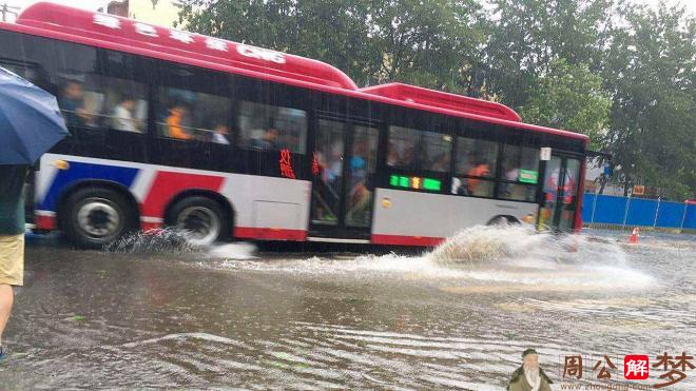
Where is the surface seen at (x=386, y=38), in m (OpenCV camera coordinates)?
(1.80, -7.35, 25.06)

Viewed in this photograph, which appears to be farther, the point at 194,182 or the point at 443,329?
the point at 194,182

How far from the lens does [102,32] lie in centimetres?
848

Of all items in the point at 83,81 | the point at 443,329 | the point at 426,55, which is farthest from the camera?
the point at 426,55

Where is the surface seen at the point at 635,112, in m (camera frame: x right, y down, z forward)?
(18.49, -5.36, 34.47)

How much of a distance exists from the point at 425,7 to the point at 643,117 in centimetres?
1914

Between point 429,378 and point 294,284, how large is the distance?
3.31 metres

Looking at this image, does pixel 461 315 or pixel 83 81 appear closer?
pixel 461 315

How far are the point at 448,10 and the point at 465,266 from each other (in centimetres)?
1754

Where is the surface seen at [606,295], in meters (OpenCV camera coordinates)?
(3.80, 1.47, 7.87)

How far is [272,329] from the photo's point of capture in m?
4.81

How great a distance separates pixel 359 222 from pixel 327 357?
20.0 ft

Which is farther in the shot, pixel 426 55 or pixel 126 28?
pixel 426 55

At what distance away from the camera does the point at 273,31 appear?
21.6 meters

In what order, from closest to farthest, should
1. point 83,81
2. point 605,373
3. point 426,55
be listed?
point 605,373 < point 83,81 < point 426,55

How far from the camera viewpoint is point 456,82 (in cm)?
2773

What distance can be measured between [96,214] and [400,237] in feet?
18.1

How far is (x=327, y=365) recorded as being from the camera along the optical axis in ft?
13.1

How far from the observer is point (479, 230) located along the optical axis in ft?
37.4

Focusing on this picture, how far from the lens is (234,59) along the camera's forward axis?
931 centimetres

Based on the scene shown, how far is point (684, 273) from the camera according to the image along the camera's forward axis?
11961 millimetres

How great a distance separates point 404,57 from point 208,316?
22852mm

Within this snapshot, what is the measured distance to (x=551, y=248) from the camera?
41.8 ft
